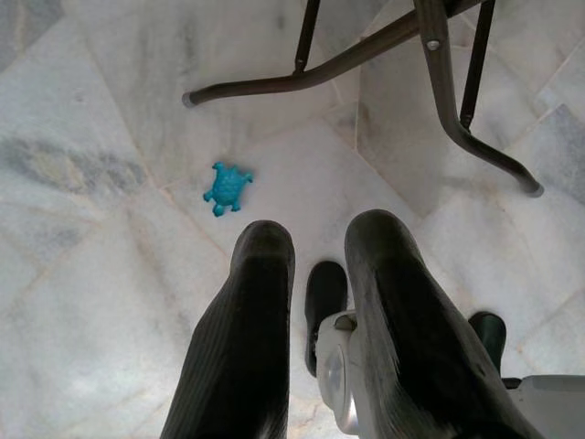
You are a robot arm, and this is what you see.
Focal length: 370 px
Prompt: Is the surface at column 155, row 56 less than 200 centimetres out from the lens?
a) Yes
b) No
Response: a

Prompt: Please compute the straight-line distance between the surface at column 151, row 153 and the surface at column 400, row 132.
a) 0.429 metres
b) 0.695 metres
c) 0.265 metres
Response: a

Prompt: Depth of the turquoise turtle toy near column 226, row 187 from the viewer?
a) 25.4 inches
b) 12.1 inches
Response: a

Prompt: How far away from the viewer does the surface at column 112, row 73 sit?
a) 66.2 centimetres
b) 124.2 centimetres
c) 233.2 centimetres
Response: a

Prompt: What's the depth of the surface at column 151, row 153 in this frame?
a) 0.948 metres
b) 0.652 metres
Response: b

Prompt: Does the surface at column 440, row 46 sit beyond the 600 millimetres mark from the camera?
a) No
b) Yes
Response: a

